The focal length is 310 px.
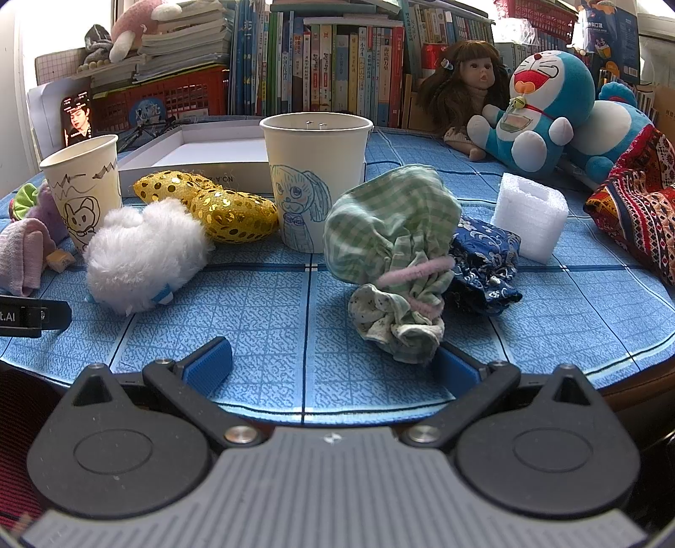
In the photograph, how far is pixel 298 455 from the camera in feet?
0.16

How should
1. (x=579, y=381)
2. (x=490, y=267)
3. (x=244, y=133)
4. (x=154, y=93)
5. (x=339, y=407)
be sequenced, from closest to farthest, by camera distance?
(x=579, y=381), (x=339, y=407), (x=490, y=267), (x=244, y=133), (x=154, y=93)

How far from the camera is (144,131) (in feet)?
1.70

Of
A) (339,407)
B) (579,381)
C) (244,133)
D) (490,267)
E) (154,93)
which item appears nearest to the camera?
(579,381)

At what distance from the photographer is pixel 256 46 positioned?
50.5 centimetres

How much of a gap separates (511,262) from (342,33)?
23.59 inches

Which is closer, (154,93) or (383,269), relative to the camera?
(383,269)

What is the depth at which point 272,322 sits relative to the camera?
0.17 meters

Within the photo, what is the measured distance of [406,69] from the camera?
55.2 centimetres

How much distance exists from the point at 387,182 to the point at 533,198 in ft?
0.46

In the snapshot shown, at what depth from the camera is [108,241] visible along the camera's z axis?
0.16 metres

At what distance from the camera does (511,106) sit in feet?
1.31

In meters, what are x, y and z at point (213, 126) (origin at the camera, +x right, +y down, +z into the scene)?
(-0.203, -0.239, 0.466)

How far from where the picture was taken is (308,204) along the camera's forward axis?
20.2 centimetres

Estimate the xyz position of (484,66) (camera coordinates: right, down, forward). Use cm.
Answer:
(27.6, -37.0, 44.2)

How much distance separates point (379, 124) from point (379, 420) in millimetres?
645

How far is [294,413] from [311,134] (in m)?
0.15

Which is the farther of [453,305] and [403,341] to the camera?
[453,305]

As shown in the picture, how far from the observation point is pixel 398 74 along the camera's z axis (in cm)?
55.6

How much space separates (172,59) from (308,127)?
0.51 metres

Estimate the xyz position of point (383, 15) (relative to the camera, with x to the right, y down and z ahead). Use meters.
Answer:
(0.102, -0.522, 0.491)

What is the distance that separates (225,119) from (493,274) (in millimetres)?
590

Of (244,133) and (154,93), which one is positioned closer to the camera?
(244,133)
